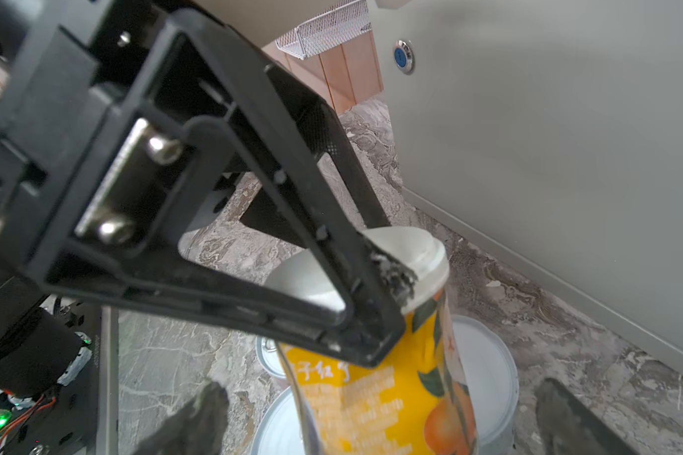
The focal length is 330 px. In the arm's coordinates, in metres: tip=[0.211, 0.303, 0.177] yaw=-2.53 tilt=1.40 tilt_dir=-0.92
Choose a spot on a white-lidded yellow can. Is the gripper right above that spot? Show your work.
White-lidded yellow can: at (389, 407)
Spot straight below the gripper: (373, 398)
Error right in the picture ≈ 0.005 m
Error up in the picture ≈ -0.002 m
Picture right, in the arm's axes = (cos(yaw), sin(yaw)) = (cos(-2.53), sin(-2.53)) = (-0.819, -0.574)
Picture up, in the arm's axes = (-sin(yaw), cos(yaw)) = (0.574, -0.819)
Move = error right × picture right + error up × picture up = 0.005 × (-0.819, -0.574) + (-0.002) × (0.574, -0.819) = (-0.005, -0.001) m
New position = tip + move = (0.211, 0.303) + (-0.005, -0.001) = (0.206, 0.302) m
Distance to move = √((-0.005)² + (-0.001)²) = 0.005 m
Lined up (within 0.02 m)? 0.005 < 0.02, so yes
